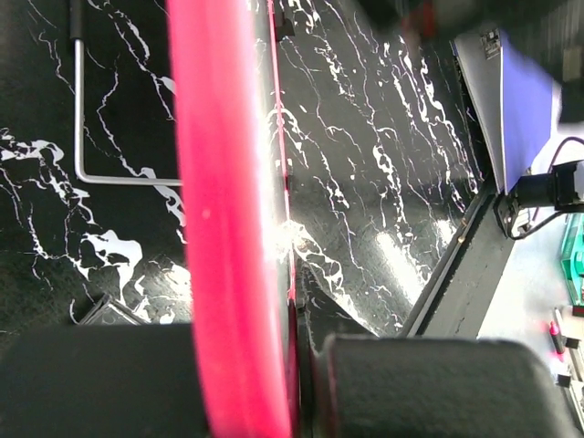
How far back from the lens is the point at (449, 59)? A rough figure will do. 57 centimeters
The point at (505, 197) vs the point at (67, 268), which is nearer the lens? the point at (67, 268)
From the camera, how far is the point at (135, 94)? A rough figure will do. 26 centimeters
